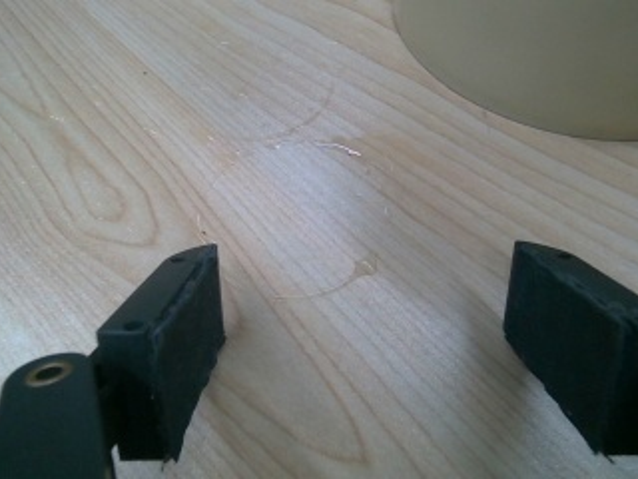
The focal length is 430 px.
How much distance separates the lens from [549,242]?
0.383 ft

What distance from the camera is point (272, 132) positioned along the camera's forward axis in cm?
13.9

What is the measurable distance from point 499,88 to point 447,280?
2.65 inches

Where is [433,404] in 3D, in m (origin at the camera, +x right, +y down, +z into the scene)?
(0.026, 0.037, 0.096)

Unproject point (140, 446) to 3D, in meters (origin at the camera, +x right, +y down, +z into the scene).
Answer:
(-0.026, 0.030, 0.064)

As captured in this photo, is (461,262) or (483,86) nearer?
(461,262)

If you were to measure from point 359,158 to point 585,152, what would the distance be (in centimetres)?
7.0

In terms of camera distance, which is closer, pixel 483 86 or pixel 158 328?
pixel 158 328

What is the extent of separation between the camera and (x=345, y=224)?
0.396ft

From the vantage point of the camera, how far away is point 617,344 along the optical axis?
0.06 metres

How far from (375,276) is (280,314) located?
2.6 centimetres

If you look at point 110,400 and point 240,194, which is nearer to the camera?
point 110,400

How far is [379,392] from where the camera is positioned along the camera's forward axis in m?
0.10

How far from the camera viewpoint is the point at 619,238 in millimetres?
117

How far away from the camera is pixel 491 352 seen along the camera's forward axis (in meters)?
0.10

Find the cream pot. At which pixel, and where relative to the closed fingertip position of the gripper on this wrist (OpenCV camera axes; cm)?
[585,60], offset (6.2, -5.7, 0.5)

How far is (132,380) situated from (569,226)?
4.52 inches

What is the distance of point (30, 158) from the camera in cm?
13.5
